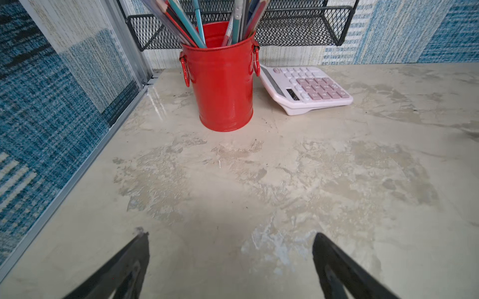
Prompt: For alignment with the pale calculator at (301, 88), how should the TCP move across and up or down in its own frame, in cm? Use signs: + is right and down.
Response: (+11.4, -4.2)

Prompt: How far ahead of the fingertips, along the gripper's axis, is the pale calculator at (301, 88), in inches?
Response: 8.6

